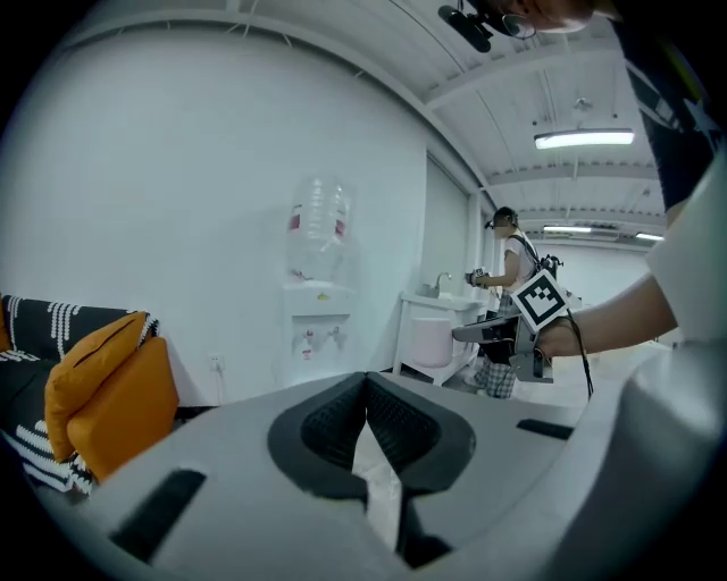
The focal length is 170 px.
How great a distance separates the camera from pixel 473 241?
2.58 metres

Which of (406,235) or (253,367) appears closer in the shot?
(253,367)

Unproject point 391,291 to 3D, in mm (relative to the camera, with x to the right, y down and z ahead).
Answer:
(222, 8, 1375)

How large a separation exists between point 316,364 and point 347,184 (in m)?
0.83

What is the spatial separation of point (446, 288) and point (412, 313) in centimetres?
71.7

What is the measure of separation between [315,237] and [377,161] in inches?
38.74

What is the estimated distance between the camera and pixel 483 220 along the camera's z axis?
3.00m

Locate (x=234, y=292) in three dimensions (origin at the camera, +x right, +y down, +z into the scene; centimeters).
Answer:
(-64.9, 1.1, 74.2)

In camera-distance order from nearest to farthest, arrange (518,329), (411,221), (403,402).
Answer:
(403,402), (518,329), (411,221)

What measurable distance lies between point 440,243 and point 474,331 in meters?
2.01

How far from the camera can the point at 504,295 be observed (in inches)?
44.97

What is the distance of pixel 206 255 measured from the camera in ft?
2.10

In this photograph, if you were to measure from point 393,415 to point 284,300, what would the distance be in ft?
1.86

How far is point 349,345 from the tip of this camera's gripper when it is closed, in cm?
67.1

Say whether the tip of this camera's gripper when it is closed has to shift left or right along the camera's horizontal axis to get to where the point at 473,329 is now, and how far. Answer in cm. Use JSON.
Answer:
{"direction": "right", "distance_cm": 17.6}

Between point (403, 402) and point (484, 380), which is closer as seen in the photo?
point (403, 402)

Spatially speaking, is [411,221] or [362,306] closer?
[362,306]

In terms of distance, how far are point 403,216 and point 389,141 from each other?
688 millimetres

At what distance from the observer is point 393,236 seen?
133.0 centimetres

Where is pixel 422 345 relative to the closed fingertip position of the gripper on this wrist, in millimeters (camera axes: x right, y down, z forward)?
(100, 50, 191)

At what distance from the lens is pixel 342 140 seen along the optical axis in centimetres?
95.8

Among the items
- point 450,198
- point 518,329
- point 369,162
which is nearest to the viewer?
point 518,329

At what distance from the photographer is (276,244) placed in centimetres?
83.9

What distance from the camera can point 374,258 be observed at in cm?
123.7

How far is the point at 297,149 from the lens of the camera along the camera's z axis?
80.7 centimetres

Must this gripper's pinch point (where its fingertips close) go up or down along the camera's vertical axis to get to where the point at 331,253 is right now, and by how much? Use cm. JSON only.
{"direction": "up", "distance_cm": 20.5}

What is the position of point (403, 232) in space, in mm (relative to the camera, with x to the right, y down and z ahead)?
(339, -496, 1396)
